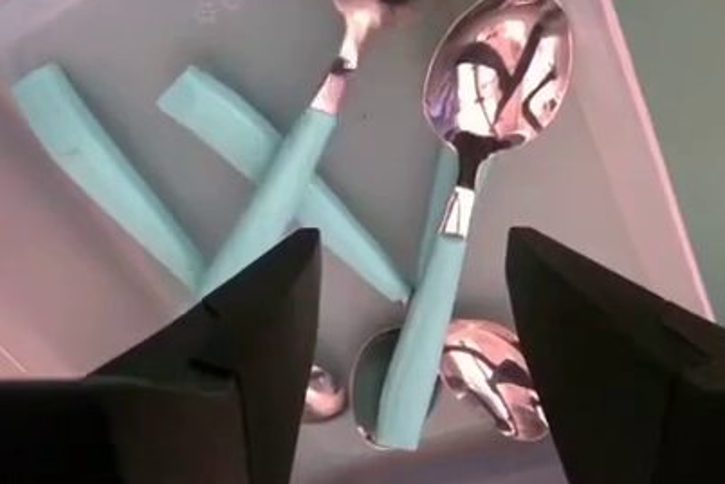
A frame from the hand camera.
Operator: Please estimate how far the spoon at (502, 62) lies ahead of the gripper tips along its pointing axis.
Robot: around 0.061 metres
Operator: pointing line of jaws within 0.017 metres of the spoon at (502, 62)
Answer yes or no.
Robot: no
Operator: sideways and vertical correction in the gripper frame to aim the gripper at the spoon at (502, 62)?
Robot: 0.024 metres to the right, then 0.025 metres up
